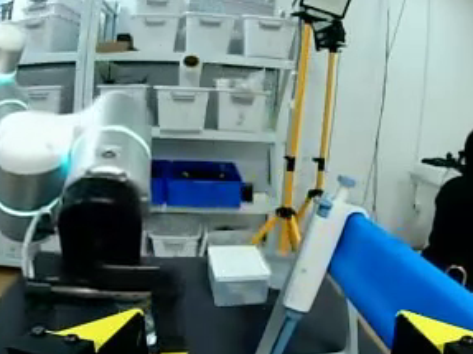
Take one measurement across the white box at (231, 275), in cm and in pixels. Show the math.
True size: about 11.1 cm
Edge pixels: (209, 277), (270, 272)
Size in the image = sqrt((270 - 209)^2 + (277 - 272)^2) = 61 px
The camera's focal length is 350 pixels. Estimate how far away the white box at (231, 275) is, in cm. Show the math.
Depth = focal length * true size / size in the image = 350 * 11.1 / 61 = 63.7 cm
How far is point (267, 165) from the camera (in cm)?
251.5
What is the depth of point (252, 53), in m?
1.805
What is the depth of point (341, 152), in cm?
260.3
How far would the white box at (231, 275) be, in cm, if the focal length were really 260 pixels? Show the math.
Depth = focal length * true size / size in the image = 260 * 11.1 / 61 = 47.3 cm
